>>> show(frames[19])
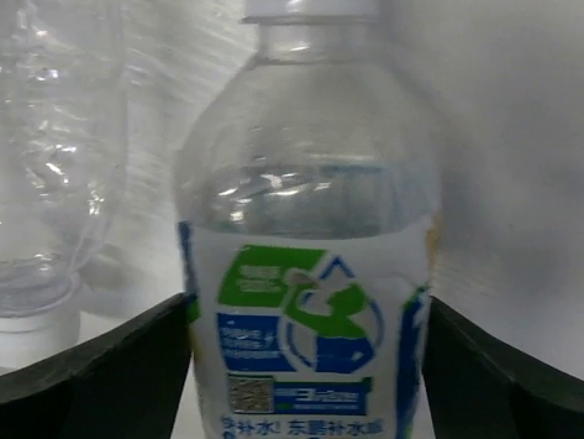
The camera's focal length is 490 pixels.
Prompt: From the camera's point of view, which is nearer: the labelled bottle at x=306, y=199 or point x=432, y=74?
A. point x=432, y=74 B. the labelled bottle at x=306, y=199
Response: B

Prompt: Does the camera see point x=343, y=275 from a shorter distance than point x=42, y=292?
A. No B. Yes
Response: B

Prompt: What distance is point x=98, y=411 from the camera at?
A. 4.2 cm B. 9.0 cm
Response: B

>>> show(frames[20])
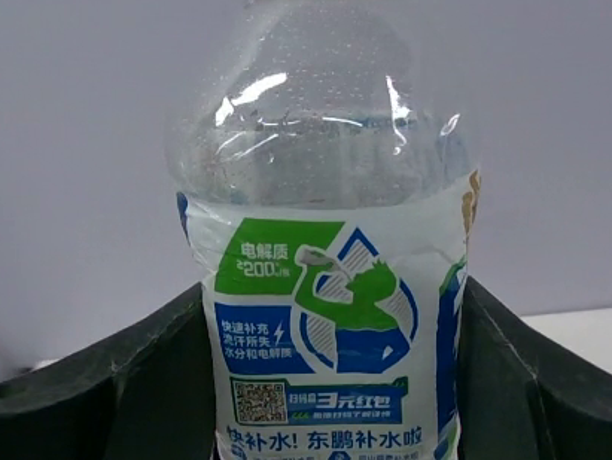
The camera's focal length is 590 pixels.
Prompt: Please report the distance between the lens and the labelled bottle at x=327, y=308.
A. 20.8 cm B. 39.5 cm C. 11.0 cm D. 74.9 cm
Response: C

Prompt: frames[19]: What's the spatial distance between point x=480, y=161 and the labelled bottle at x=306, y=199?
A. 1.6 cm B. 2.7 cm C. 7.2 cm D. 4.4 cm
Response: C

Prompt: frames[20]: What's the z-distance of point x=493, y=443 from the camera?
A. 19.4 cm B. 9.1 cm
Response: B

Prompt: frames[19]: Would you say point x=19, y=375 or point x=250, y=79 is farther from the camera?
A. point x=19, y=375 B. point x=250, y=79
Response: B

